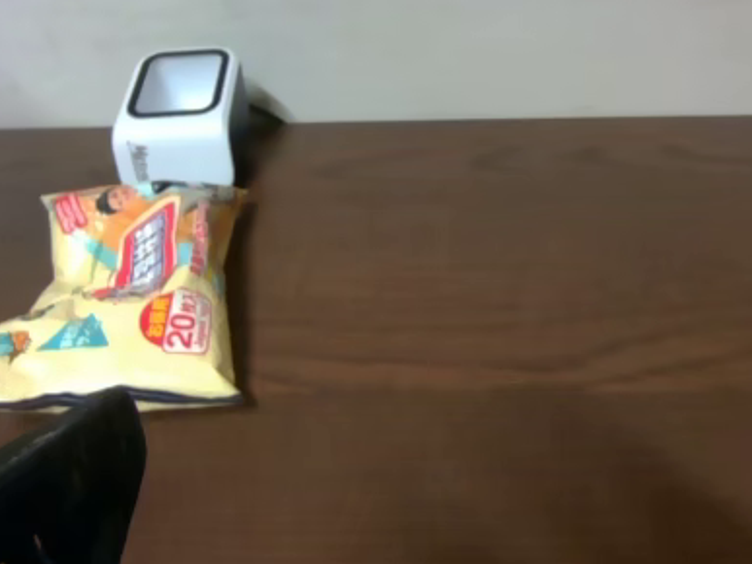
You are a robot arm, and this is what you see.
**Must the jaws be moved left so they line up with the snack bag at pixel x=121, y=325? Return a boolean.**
true

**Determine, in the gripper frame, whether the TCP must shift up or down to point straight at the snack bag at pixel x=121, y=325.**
down

